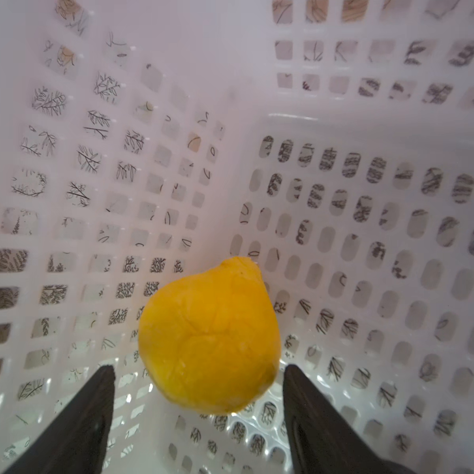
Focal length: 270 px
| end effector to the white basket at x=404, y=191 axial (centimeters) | 4.0 |
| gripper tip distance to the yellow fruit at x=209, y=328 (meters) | 0.029 |
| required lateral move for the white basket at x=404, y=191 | right |
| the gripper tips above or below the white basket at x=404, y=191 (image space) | below |
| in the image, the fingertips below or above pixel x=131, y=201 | below |
